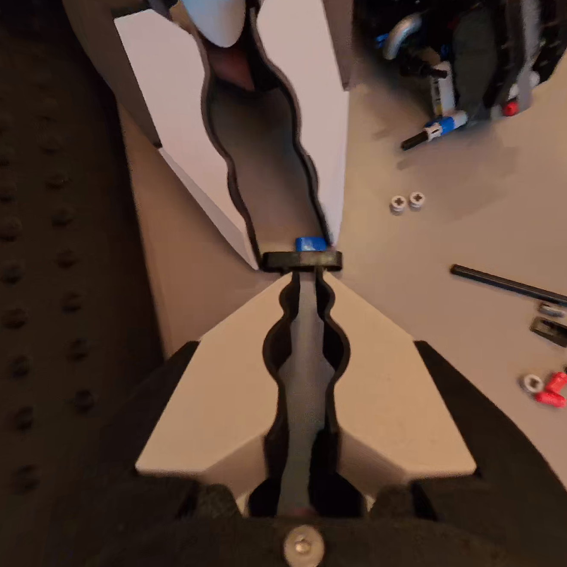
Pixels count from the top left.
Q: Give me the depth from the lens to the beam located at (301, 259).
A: 17.0 cm
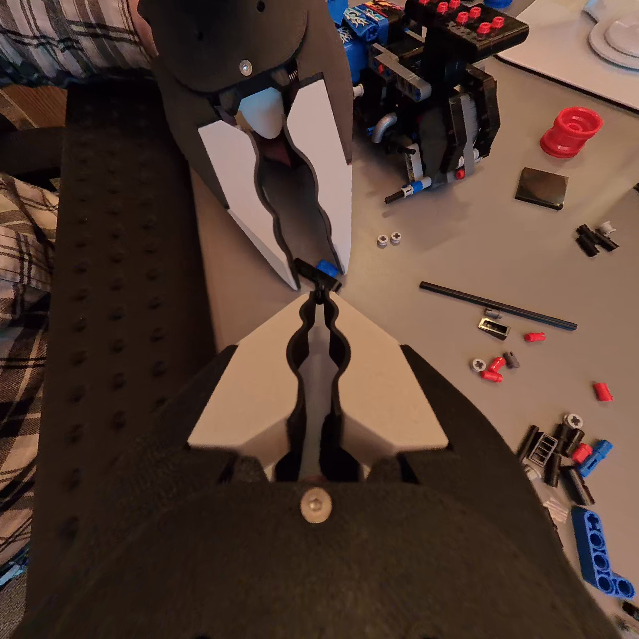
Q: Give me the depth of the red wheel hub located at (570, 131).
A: 20.5 cm
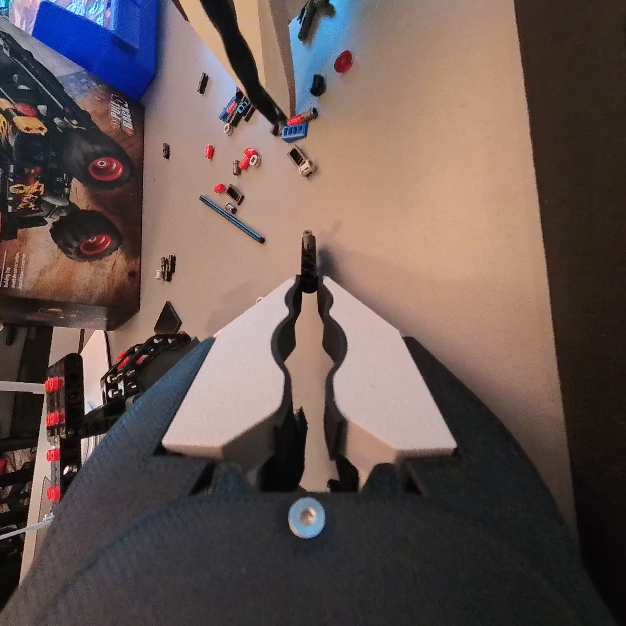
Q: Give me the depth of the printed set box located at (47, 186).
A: 26.6 cm
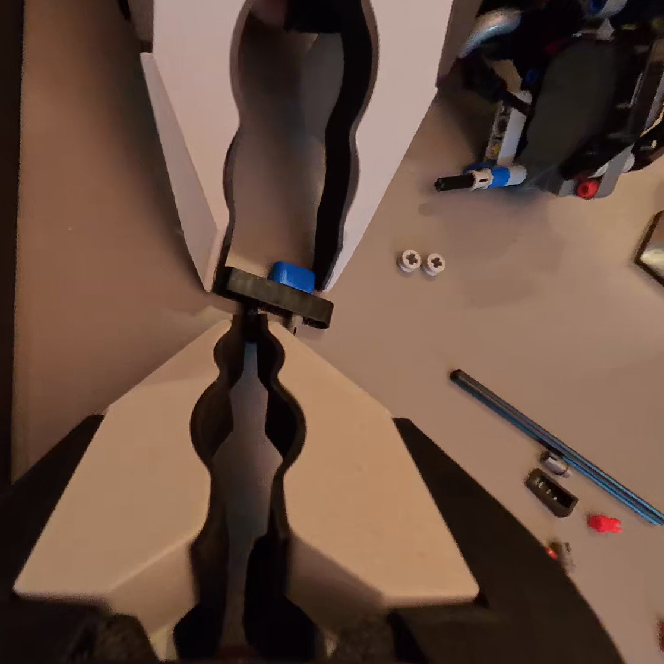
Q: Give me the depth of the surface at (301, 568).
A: 6.8 cm
